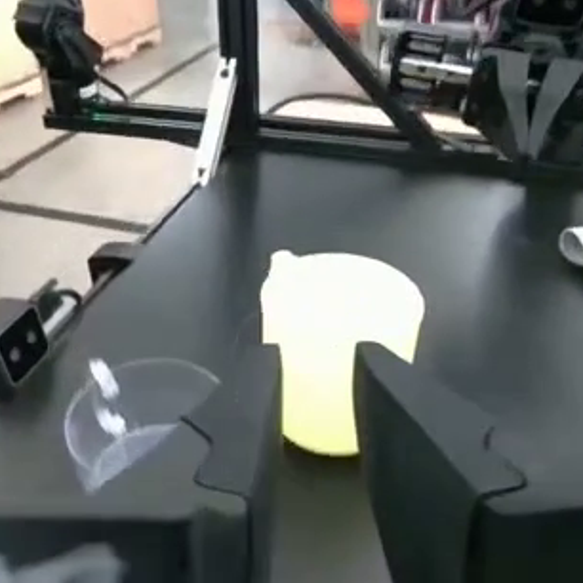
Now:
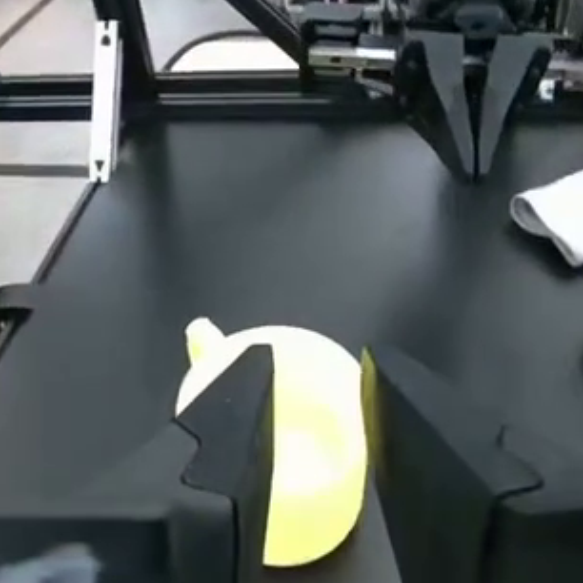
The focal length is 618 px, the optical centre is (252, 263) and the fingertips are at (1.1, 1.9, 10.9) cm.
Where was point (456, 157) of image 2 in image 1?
[512, 141]
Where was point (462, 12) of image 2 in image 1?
[528, 39]
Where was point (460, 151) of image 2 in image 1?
[516, 138]
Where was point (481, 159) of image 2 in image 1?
[531, 141]
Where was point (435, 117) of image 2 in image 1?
[499, 118]
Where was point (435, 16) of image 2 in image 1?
[507, 42]
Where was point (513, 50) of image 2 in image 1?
[564, 70]
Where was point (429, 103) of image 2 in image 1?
[495, 108]
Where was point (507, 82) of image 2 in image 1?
[558, 92]
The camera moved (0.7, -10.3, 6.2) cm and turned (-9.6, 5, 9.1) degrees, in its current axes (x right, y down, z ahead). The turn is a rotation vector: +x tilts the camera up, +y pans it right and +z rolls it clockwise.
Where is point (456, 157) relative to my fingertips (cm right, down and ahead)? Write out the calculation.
In image 1: (512, 141)
Lens distortion: small
Corrected for the turn = (512, 141) rotated by (9.6, -5, -9.1) degrees = (432, -2)
Disparity in y = -2 - 157 = -159 px
Pixels from centre = -2 - 263 = -265 px
Depth = (focal length * move down - pixels from centre * move ahead) / disparity = (618 * (-10.3) - (-265) * 6.2) / (-159) = (-6365.4 - (-1643)) / (-159) = -4722.4 / (-159) = 29.7 cm
Right of the camera = (x - centre x) * depth / focal length = (456 - 252) * 29.7 / 618 = 9.8 cm
Down from the camera = (y - centre y) * depth / focal length = (157 - 263) * 29.7 / 618 = -5.1 cm
From the fingertips = (right, down, depth) - fingertips = (9.8, -5.1, 29.7) - (1.1, 1.9, 10.9) = (8.7, -7.0, 18.8) cm
Is that point where the fingertips would close? no
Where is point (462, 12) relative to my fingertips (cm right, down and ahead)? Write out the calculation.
In image 1: (528, 39)
Lens distortion: small
Corrected for the turn = (528, 39) rotated by (9.6, -5, -9.1) degrees = (437, -117)
Disparity in y = -117 - 12 = -129 px
Pixels from centre = -117 - 263 = -380 px
Depth = (focal length * move down - pixels from centre * move ahead) / disparity = (618 * (-10.3) - (-380) * 6.2) / (-129) = (-6365.4 - (-2356)) / (-129) = -4009.4 / (-129) = 31.1 cm
Right of the camera = (x - centre x) * depth / focal length = (462 - 252) * 31.1 / 618 = 10.6 cm
Down from the camera = (y - centre y) * depth / focal length = (12 - 263) * 31.1 / 618 = -12.6 cm
From the fingertips = (right, down, depth) - fingertips = (10.6, -12.6, 31.1) - (1.1, 1.9, 10.9) = (9.5, -14.5, 20.2) cm
Is that point where the fingertips would close? no
